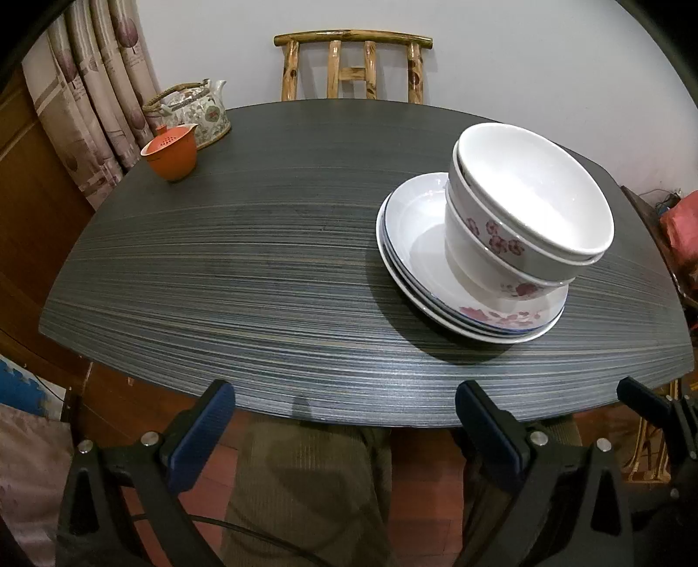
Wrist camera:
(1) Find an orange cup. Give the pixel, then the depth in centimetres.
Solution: (170, 153), 28.1 centimetres
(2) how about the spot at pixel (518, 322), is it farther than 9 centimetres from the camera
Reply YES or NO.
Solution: YES
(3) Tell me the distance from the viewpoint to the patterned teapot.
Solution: 33.0 centimetres
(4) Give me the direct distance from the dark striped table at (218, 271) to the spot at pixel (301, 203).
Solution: 11.5 centimetres
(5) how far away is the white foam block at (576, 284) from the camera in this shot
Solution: Not in view
